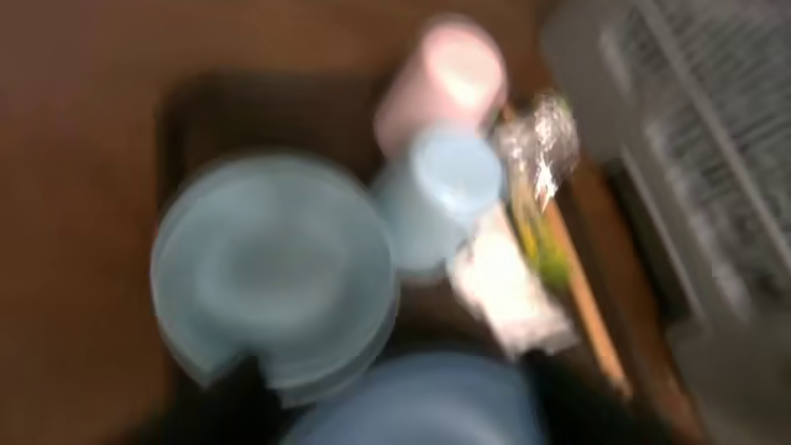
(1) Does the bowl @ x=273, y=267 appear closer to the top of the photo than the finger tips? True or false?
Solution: True
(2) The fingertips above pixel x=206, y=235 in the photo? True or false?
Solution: False
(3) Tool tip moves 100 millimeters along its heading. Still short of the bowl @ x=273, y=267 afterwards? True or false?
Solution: True
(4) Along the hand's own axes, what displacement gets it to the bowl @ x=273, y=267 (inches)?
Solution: 3.0 inches left, then 2.4 inches down, then 5.4 inches forward
